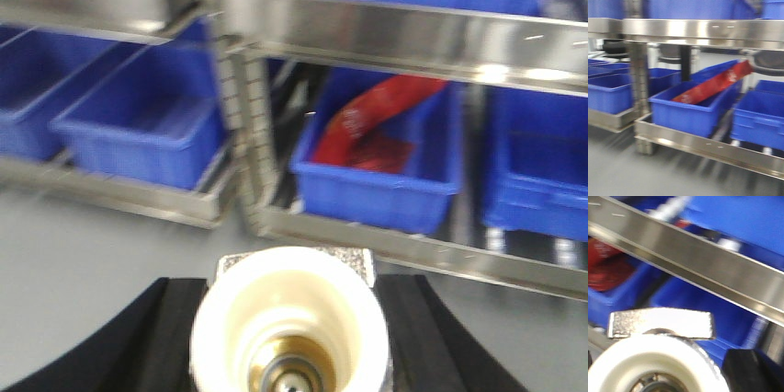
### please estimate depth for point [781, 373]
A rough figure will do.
The depth is 0.10 metres.

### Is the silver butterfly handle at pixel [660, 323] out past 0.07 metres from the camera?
yes

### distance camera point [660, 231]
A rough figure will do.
Around 0.54 metres.

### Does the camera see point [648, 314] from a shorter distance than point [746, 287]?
yes

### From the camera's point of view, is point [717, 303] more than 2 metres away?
no

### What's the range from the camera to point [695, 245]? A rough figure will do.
0.52 metres from the camera.

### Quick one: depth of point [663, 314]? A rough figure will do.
About 0.12 metres.

